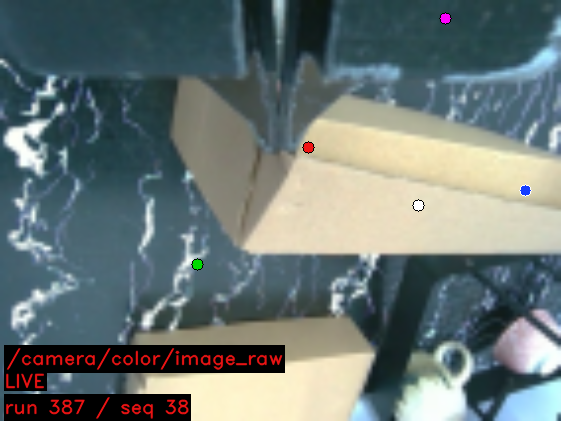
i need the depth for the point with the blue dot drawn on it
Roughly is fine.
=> 24cm
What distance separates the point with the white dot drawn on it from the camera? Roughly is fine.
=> 18cm
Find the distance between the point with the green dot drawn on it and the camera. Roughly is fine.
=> 38cm
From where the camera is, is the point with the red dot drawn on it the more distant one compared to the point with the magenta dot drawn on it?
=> yes
